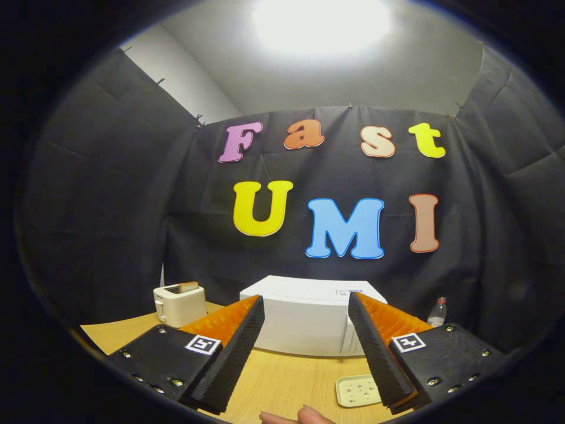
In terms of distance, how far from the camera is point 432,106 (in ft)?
4.69

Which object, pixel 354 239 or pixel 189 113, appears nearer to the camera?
pixel 354 239

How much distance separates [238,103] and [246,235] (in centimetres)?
227.1

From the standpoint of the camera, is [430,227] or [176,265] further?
[176,265]

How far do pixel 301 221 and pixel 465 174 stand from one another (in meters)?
0.95

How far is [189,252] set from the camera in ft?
3.17

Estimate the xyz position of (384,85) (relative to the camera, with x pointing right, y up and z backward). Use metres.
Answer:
(1.060, 1.651, -1.466)

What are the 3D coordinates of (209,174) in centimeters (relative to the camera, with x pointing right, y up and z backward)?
(-45.0, 26.5, -109.9)

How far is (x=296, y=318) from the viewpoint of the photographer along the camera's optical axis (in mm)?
427

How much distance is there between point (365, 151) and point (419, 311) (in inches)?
36.65

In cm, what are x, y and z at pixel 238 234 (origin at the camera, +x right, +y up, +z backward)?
(-22.0, -12.2, -92.6)

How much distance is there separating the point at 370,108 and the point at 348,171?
584 mm

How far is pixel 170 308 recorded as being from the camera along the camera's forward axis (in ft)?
1.66

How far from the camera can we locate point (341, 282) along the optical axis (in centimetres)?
63.9

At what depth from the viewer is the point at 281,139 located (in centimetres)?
104.2

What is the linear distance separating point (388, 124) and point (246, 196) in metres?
0.93

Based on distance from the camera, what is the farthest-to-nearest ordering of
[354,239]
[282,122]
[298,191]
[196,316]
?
[282,122] > [298,191] > [354,239] > [196,316]

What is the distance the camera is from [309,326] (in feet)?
1.36

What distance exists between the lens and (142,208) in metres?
0.87

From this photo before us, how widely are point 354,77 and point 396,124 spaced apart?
1.28 m

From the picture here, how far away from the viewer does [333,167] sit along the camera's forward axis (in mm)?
890

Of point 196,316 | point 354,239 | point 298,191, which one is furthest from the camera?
point 298,191

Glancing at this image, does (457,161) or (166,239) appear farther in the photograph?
(166,239)
